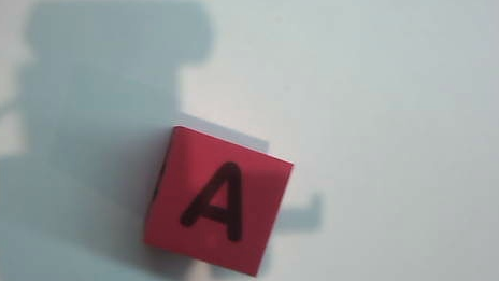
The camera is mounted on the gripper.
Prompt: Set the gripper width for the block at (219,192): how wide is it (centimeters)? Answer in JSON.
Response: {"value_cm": 5.1}

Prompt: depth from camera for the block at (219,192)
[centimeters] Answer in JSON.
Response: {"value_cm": 20.1}

